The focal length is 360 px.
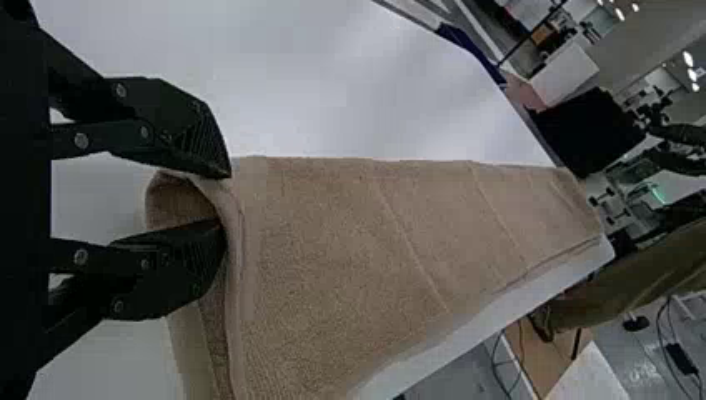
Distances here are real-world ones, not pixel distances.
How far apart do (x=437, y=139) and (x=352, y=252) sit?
28.7 centimetres

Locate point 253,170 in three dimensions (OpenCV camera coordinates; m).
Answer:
(-0.069, -0.019, 0.252)

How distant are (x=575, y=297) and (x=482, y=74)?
1.19 m

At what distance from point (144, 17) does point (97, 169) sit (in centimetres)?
16.1

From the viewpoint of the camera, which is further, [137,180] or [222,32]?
[222,32]

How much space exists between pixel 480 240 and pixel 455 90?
1.255 ft

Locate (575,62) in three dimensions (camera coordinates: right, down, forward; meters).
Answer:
(3.652, -2.237, 5.877)

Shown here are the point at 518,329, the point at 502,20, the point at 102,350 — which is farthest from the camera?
the point at 502,20

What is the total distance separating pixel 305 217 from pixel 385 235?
0.08 metres

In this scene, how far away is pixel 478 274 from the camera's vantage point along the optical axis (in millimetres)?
364

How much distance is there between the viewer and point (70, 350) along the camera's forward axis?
15.4 cm

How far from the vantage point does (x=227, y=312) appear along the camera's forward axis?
197 millimetres

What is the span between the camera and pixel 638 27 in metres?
5.61

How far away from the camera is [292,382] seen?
0.655 ft

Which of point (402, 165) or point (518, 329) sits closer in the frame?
point (402, 165)

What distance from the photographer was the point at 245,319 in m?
0.20

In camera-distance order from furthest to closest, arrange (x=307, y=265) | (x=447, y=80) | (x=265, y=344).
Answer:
(x=447, y=80)
(x=307, y=265)
(x=265, y=344)

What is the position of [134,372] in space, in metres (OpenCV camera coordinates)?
(-0.100, 0.079, 0.162)

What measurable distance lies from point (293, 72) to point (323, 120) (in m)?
0.07

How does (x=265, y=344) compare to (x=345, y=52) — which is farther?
(x=345, y=52)

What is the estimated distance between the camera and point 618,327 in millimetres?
2658

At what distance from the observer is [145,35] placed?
0.923 ft

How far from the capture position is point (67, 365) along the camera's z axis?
0.493 feet
